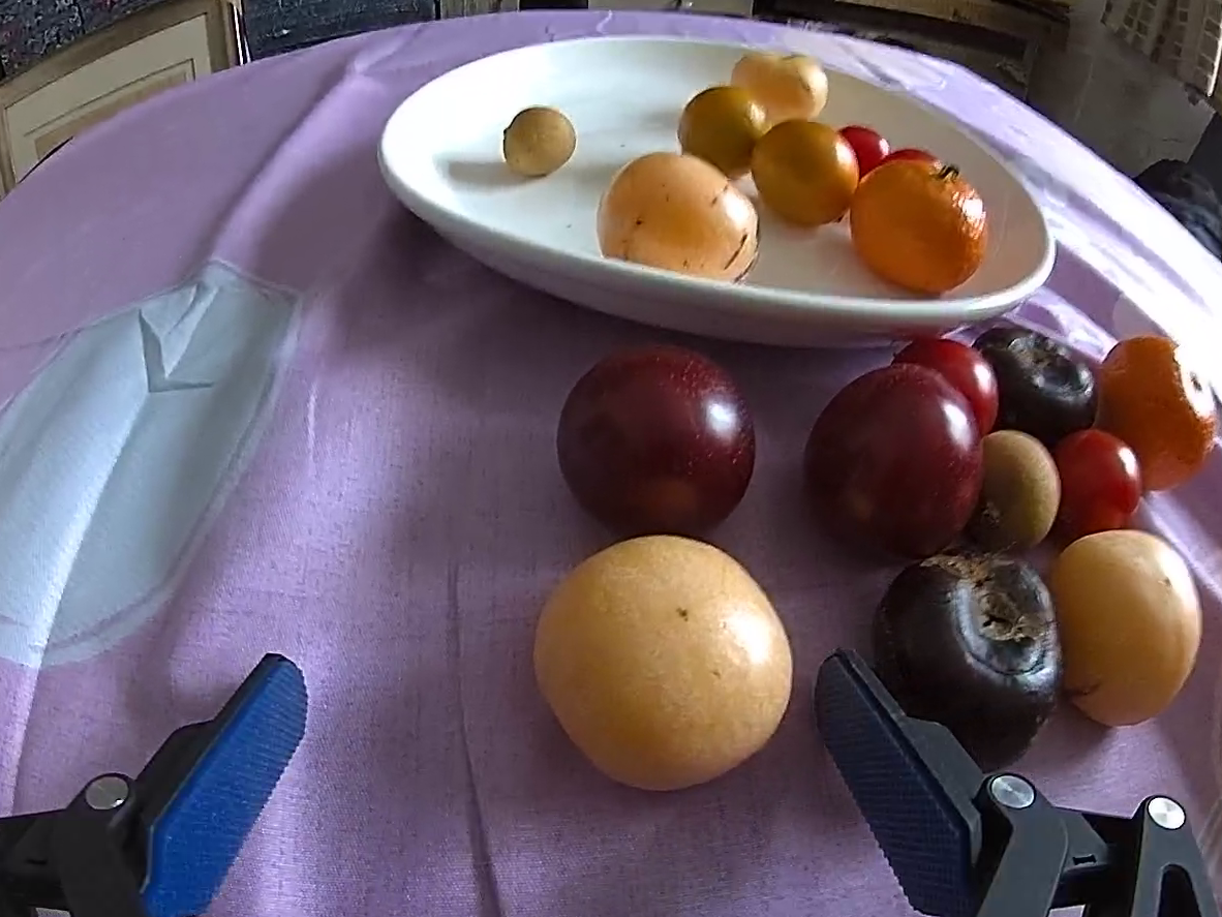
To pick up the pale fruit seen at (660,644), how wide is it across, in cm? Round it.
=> 4 centimetres.
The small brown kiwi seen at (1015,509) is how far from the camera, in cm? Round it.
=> 12 centimetres.
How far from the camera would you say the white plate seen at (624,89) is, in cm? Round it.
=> 28 centimetres.
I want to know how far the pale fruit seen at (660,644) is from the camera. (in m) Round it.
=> 0.09 metres.
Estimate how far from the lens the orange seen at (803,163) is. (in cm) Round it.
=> 18 centimetres.
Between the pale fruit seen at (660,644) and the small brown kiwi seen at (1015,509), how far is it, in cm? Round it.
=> 9 centimetres.
